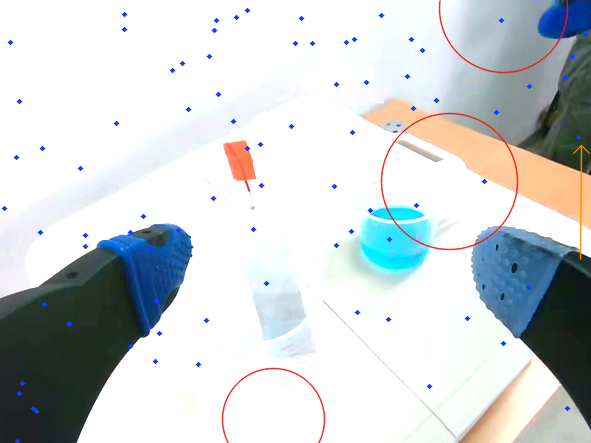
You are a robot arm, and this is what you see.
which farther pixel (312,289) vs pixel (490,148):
Pixel (490,148)
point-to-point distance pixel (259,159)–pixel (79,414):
521 mm
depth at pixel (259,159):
573 mm
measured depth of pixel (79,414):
74 mm
